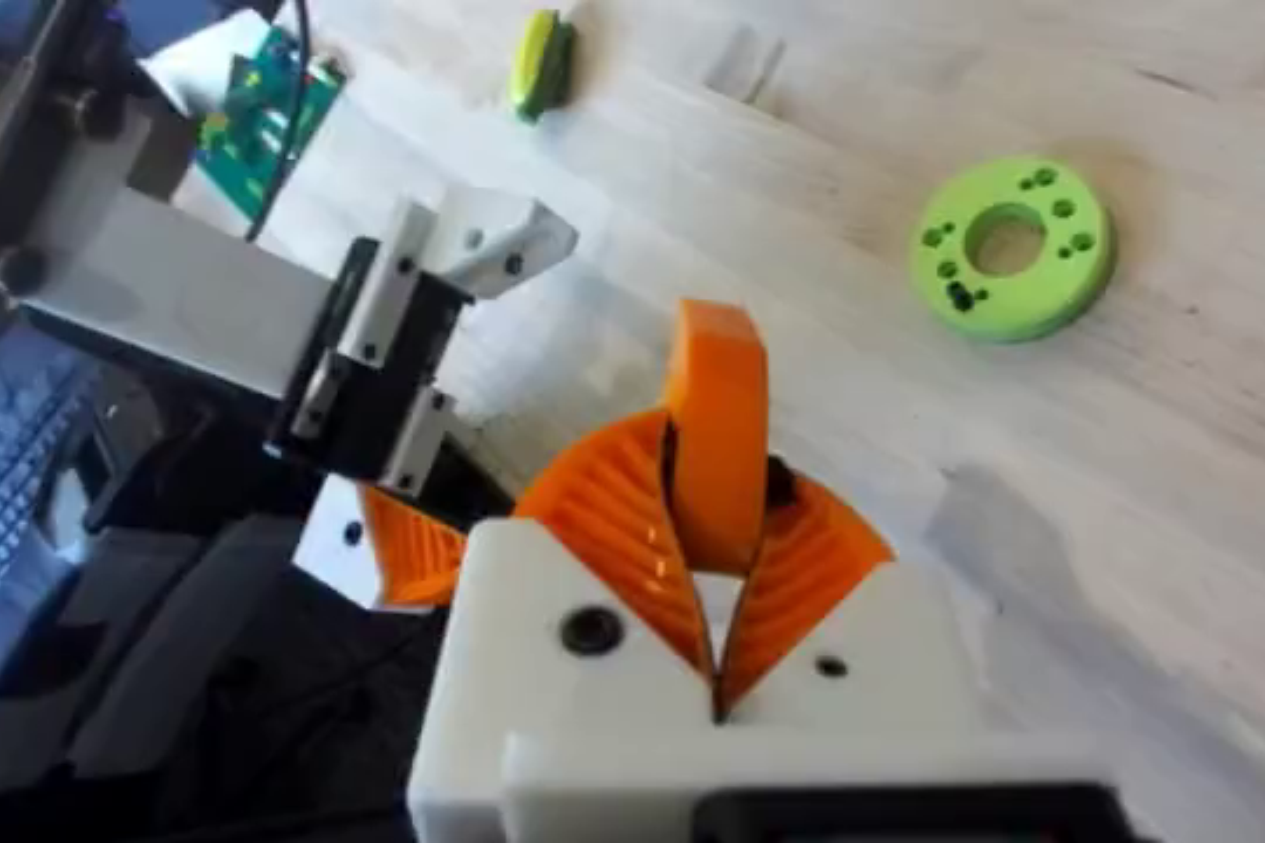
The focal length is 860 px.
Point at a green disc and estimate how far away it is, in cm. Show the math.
Pixel: (1003, 307)
Edge pixels: (944, 318), (1081, 181)
Size in pixels = sqrt((1081 - 944)^2 + (318 - 181)^2) = 194 px
Physical size ≈ 8.6 cm
Distance from the camera = focal length * physical size / size in pixels = 860 * 8.6 / 194 = 38.1 cm
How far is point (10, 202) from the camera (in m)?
0.299
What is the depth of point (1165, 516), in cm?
35.6
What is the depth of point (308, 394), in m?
0.346
